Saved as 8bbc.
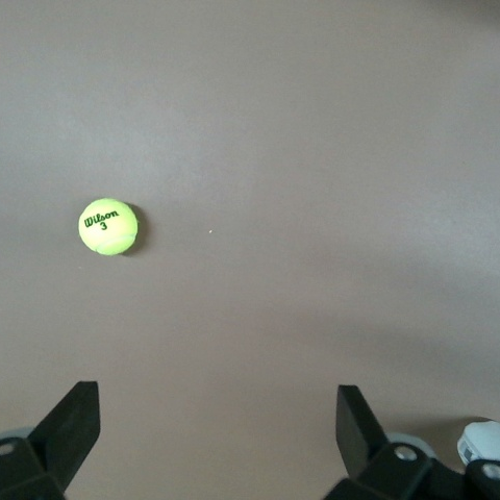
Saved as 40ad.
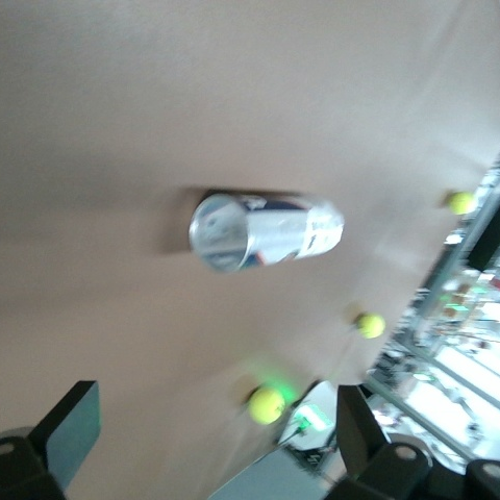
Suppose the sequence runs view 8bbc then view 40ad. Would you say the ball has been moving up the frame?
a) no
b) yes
a)
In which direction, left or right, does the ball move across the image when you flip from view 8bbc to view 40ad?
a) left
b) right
b)
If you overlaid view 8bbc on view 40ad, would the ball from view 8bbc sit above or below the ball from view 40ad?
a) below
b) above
b)
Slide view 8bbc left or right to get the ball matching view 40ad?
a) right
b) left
a)
